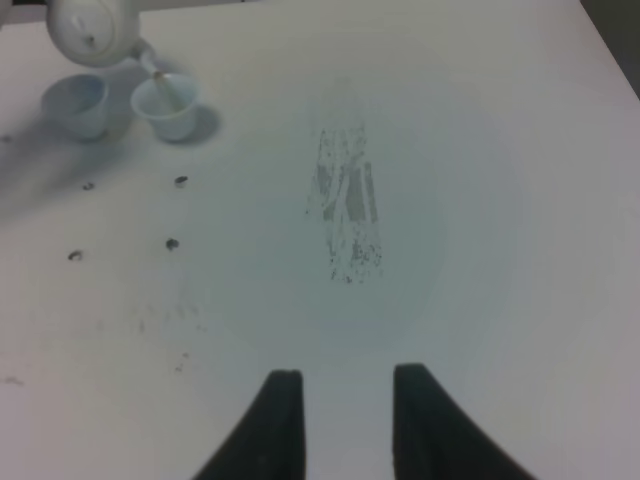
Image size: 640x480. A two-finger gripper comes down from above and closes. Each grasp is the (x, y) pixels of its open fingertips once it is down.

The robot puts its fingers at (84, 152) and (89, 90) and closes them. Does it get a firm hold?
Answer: Yes

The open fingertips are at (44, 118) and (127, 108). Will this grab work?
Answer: Yes

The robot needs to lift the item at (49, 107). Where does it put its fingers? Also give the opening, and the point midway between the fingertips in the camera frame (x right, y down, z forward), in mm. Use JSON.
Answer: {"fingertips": [[41, 134], [128, 105]], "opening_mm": 77, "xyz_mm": [-204, -109, 534]}

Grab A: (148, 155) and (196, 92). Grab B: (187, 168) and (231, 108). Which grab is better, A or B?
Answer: A

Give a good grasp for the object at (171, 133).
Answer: [[128, 133], [216, 111]]

